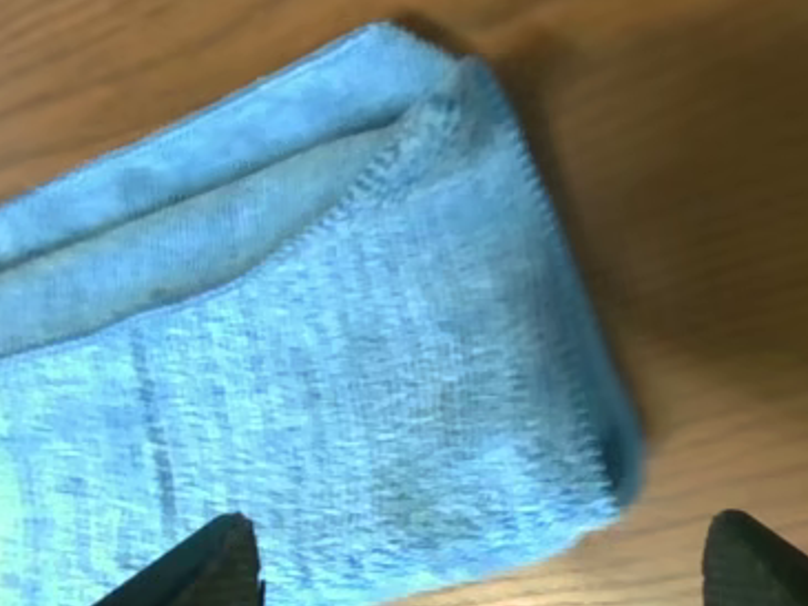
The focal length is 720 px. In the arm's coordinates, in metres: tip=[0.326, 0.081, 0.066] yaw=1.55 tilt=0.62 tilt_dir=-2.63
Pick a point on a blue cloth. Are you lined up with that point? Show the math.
Blue cloth: pixel (260, 328)
Spot straight below the gripper: (578, 491)
Error right in the picture ≈ -0.086 m
Error up in the picture ≈ 0.037 m
Picture right, in the arm's axes = (cos(yaw), sin(yaw)) = (cos(1.55), sin(1.55)) = (0.021, 1.000)
Picture up, in the arm's axes = (-sin(yaw), cos(yaw)) = (-1.000, 0.021)
Move = error right * picture right + error up * picture up = -0.086 * (0.021, 1.000) + 0.037 * (-1.000, 0.021) = (-0.039, -0.085) m
Goal = tip + move = (0.326, 0.081) + (-0.039, -0.085) = (0.287, -0.004) m
Distance to move = sqrt((-0.039)^2 + (-0.085)^2) = 0.094 m
Lined up (within 0.02 m)? 0.094 >= 0.02, so no
